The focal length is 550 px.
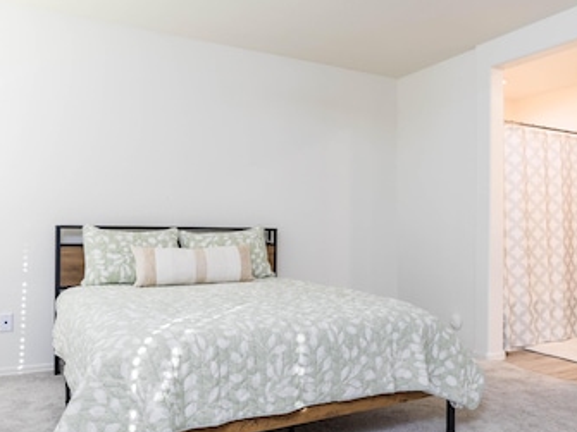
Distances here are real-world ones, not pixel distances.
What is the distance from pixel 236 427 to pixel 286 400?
211mm

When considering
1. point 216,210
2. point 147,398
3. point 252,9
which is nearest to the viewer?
point 147,398

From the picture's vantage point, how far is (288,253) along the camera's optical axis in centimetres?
452

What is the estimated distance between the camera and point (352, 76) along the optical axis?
15.8ft

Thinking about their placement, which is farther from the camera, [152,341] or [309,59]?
[309,59]

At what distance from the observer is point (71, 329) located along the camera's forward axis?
2566 millimetres

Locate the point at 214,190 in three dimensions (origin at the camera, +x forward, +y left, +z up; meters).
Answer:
(4.29, 0.54, 0.19)

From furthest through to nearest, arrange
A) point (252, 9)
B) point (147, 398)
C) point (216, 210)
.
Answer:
point (216, 210) → point (252, 9) → point (147, 398)

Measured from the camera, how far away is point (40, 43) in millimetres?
3856

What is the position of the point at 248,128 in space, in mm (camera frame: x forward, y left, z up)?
(4431, 290, 679)

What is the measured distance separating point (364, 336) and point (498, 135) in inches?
91.1

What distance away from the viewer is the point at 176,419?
192cm

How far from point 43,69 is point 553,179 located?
3930 millimetres

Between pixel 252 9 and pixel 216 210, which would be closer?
pixel 252 9

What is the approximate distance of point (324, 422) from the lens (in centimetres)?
267

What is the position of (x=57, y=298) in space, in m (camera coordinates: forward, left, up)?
(3.61, 1.42, -0.52)

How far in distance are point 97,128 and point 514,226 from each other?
3160mm

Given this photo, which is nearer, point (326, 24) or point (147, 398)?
point (147, 398)

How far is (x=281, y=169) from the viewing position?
4.53 metres

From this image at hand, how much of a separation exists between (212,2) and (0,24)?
4.42ft

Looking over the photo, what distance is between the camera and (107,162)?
157 inches

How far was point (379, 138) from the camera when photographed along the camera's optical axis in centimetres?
492

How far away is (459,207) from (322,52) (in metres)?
1.61
